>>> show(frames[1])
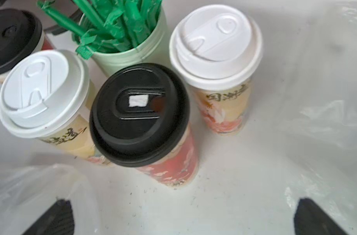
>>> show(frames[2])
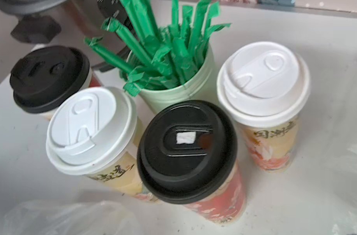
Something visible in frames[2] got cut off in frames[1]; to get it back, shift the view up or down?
Up.
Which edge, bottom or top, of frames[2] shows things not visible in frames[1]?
Top.
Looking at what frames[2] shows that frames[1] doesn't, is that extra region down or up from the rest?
Up.
